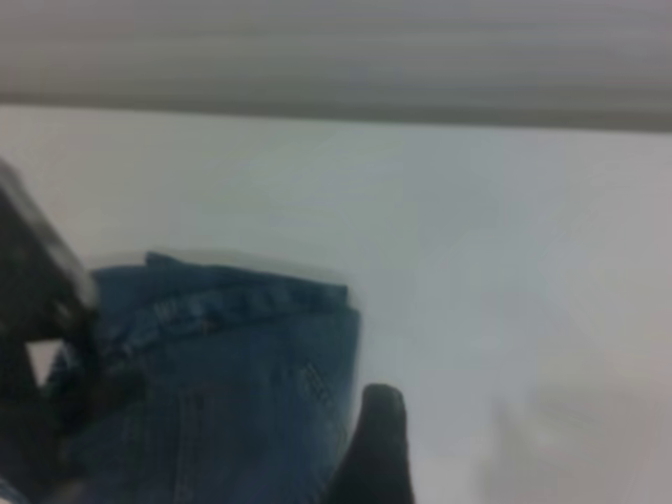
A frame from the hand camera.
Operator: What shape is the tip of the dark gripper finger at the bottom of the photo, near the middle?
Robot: Rounded
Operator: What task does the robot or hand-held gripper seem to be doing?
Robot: It seems to be handling or folding a piece of clothing on a flat surface.
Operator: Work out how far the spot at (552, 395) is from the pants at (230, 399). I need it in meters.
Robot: About 0.268 m
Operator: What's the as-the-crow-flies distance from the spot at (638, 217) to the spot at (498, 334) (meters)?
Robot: About 0.159 m
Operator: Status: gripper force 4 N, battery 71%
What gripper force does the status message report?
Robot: The reported gripper force is 4 N.
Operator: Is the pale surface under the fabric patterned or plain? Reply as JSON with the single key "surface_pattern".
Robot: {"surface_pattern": "plain"}
